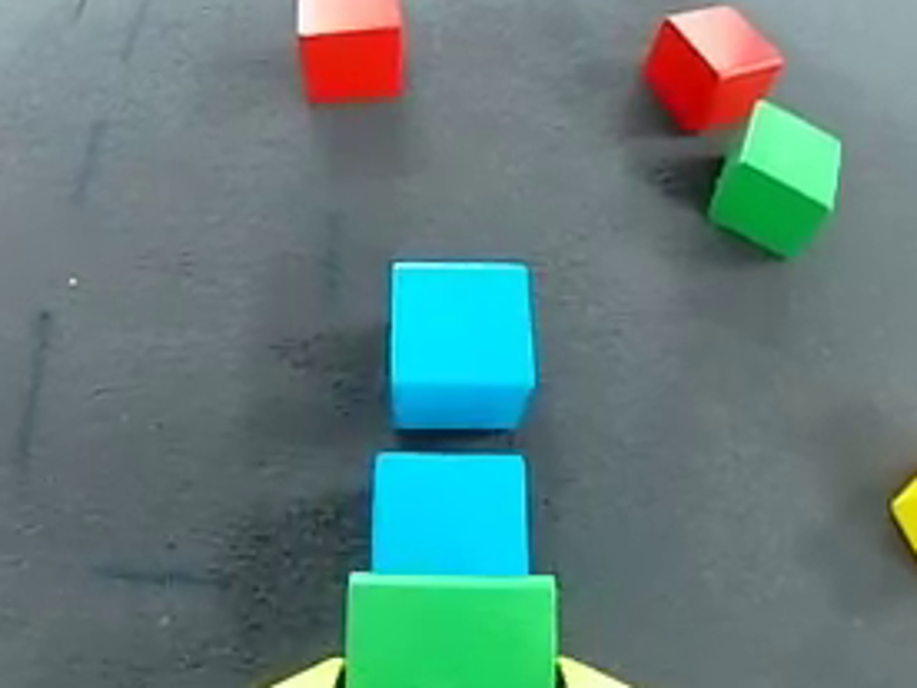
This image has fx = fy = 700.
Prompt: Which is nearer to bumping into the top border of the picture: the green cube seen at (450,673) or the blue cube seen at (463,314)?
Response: The blue cube

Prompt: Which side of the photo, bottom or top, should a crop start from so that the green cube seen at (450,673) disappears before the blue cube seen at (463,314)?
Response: Bottom

